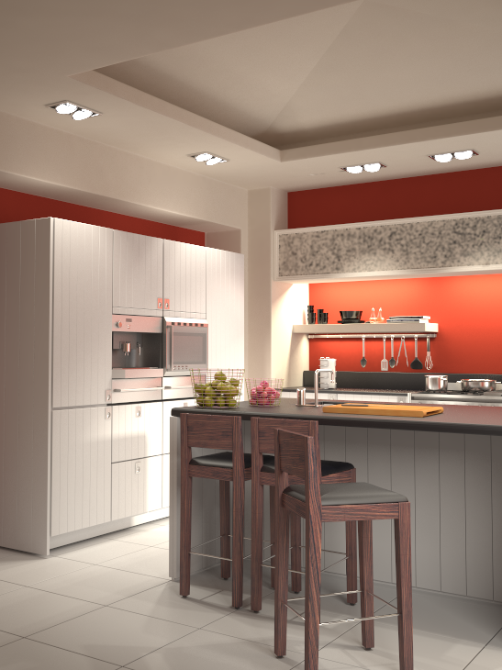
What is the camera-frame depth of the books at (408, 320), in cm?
782.5
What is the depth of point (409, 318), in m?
7.820
